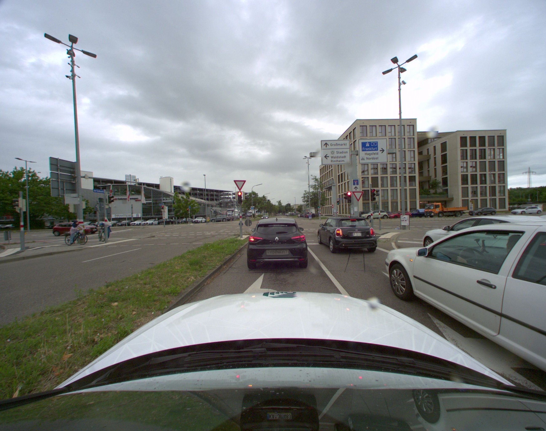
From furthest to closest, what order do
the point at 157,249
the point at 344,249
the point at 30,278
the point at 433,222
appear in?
the point at 433,222 → the point at 157,249 → the point at 344,249 → the point at 30,278

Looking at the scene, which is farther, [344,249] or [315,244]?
[315,244]

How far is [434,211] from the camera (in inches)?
1447

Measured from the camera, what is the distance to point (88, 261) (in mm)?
7600

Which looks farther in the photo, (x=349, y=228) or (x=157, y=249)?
(x=157, y=249)

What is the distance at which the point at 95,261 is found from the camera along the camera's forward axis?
7.48 m

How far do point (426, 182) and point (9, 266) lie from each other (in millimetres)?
87247

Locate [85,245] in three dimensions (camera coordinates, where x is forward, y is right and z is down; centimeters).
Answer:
(1275, -1193, 195)

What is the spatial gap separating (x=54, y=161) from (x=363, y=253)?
21529mm

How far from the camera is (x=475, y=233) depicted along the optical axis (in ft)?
7.92

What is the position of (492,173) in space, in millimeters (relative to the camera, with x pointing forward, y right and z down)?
(57889, 61111, -11386)

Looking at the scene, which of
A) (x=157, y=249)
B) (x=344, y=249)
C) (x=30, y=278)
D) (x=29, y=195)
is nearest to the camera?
(x=30, y=278)

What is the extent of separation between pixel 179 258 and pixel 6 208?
184 ft

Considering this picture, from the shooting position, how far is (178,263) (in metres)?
5.97

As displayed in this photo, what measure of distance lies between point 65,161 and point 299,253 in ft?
66.7

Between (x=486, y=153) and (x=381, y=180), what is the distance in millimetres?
31228

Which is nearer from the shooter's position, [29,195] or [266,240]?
[266,240]

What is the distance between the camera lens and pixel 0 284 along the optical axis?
16.8 feet

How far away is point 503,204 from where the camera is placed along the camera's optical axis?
190 ft

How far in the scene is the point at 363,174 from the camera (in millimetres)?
55954

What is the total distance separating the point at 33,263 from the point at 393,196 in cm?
6474

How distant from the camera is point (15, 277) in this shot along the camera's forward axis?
5704mm

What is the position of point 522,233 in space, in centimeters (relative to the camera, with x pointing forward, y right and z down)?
(198, 237, 19)
